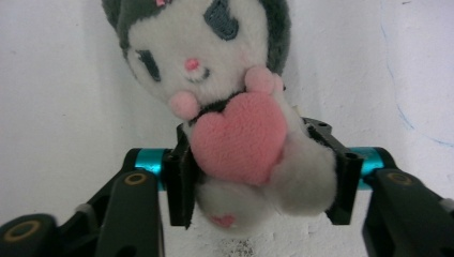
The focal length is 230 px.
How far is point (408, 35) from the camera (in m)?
0.11
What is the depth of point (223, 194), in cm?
6.4
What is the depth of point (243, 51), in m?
0.07
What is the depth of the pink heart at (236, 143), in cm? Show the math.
Physical span ≈ 2.6 cm
Endpoints: (227, 179), (249, 92)
Apparent span = √((249 - 227)² + (179 - 92)²) = 90 px
Depth = focal length · physical span / apparent span = 230 · 2.6 / 90 = 6.6 cm
